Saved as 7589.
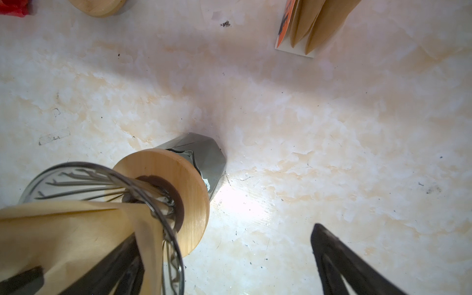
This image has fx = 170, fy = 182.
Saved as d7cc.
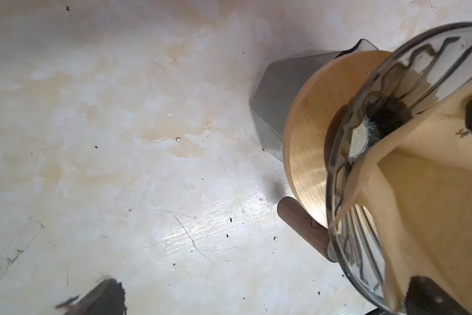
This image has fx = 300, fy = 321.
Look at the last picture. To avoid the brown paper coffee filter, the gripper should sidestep left.
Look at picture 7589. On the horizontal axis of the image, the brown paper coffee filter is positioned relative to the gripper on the right.
